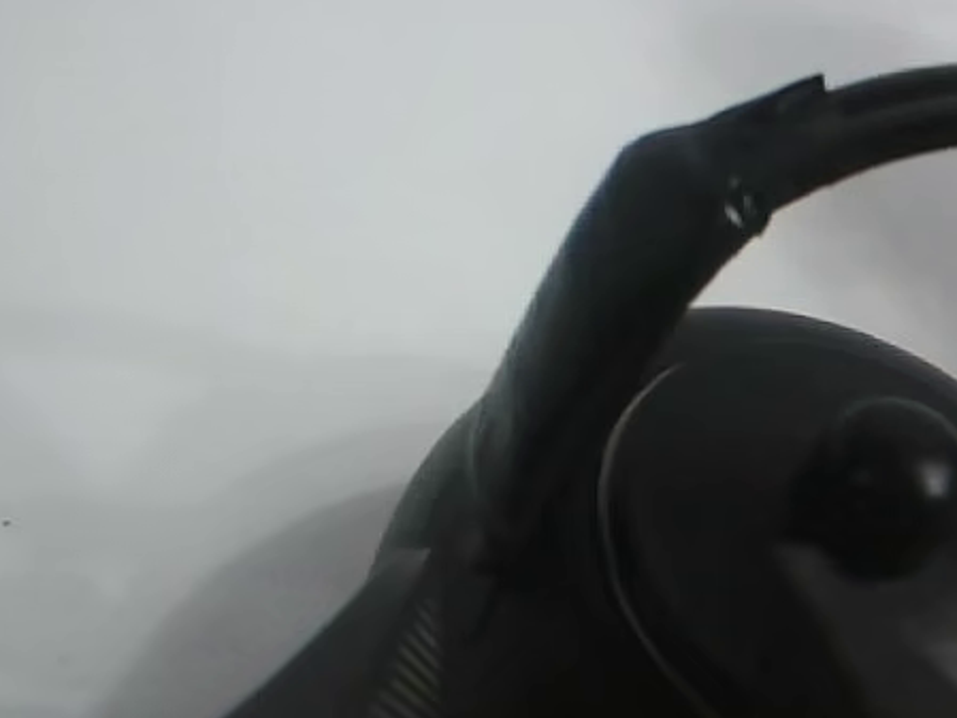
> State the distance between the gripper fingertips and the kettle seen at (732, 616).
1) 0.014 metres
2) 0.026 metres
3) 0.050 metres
2
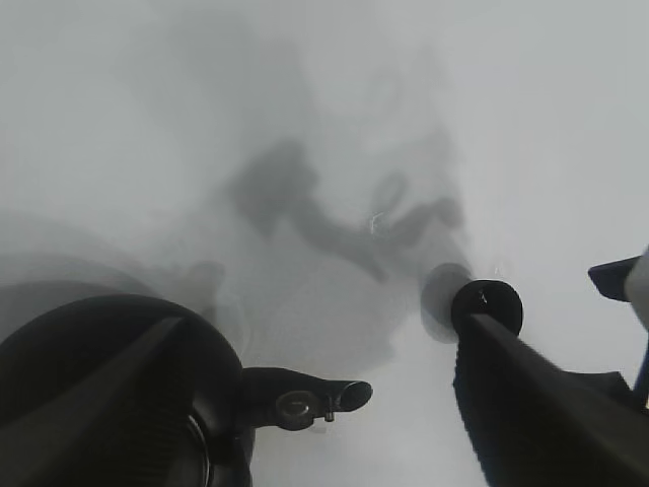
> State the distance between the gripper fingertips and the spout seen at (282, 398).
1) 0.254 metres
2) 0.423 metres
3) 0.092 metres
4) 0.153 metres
4
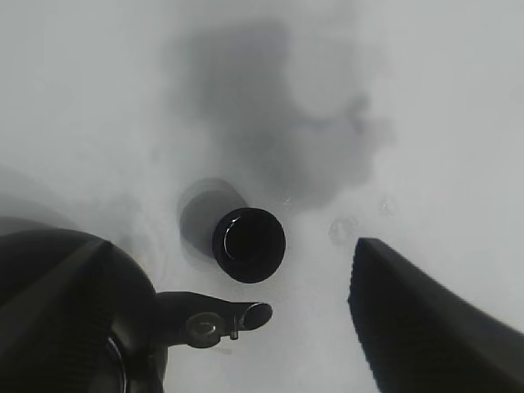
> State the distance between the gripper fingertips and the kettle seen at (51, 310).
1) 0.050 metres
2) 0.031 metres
1
